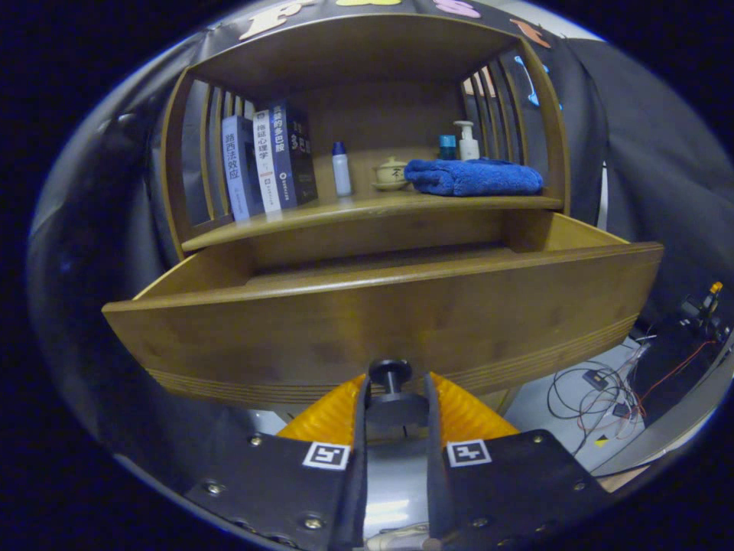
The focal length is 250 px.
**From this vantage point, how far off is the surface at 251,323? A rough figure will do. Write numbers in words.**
Thirteen centimetres.

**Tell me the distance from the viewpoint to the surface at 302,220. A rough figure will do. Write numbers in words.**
Twenty-eight centimetres.

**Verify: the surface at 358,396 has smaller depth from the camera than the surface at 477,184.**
Yes.

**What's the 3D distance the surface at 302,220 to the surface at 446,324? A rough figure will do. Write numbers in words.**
Twenty-two centimetres.

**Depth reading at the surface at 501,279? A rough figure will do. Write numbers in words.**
Twelve centimetres.

